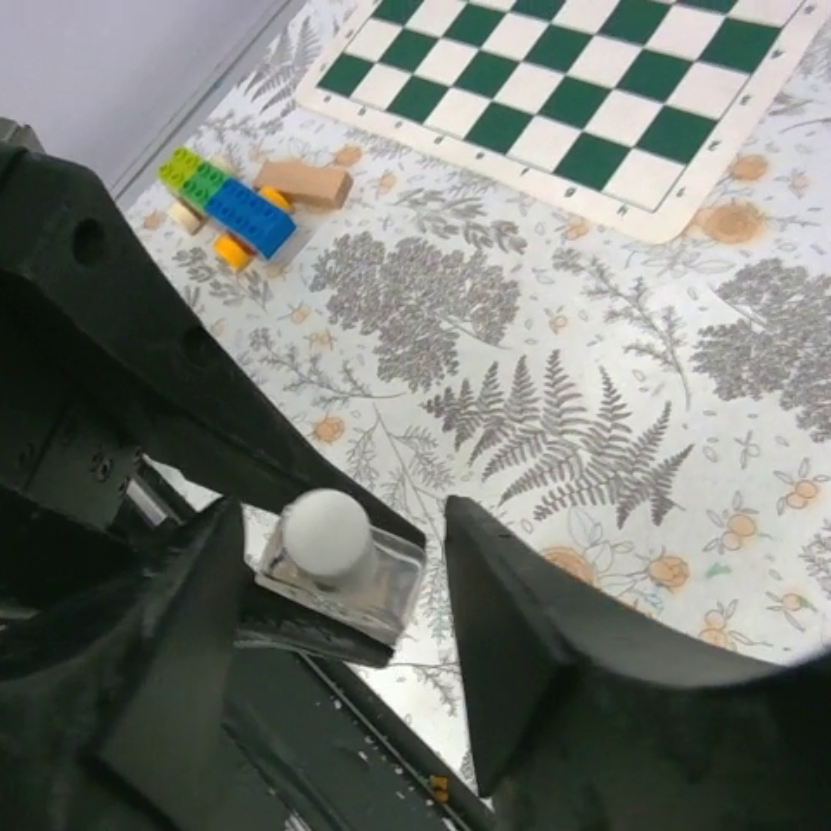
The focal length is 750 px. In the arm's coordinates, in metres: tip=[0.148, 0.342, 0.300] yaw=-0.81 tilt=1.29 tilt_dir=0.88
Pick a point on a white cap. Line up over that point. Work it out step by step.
White cap: at (328, 534)
Going straight down, the gripper lands at: (340, 515)
Gap right in the picture ≈ 0.004 m
Gap up in the picture ≈ -0.008 m
Picture right, in the arm's axes = (cos(yaw), sin(yaw)) = (cos(-0.81), sin(-0.81)) = (0.689, -0.724)
Picture up, in the arm's axes = (-sin(yaw), cos(yaw)) = (0.724, 0.689)
Move = gap right · picture right + gap up · picture up = 0.004 · (0.689, -0.724) + (-0.008) · (0.724, 0.689) = (-0.003, -0.008) m
New position = tip + move = (0.148, 0.342) + (-0.003, -0.008) = (0.145, 0.334) m
Distance to move = √((-0.003)² + (-0.008)²) = 0.009 m
Lined up already (within 0.02 m)? 0.009 < 0.02, so yes
